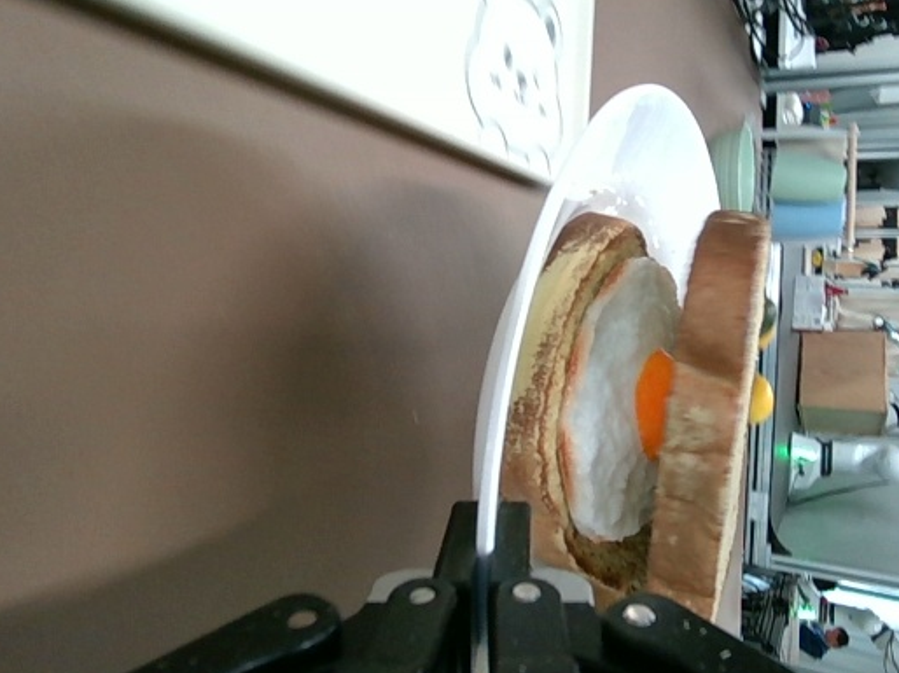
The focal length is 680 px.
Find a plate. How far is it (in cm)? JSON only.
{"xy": [641, 168], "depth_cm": 23.5}
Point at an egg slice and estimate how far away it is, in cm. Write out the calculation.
Position in the image: (628, 326)
Edge pixels: (596, 539), (636, 258)
Size in pixels = √((636 − 596)² + (539 − 258)²) = 284 px
Physical size ≈ 8.2 cm
Distance = focal length × physical size ÷ size in pixels = 680 × 8.2 ÷ 284 = 19.6 cm
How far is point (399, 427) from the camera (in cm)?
27.7
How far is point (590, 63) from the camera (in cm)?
45.4
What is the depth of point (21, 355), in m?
0.148
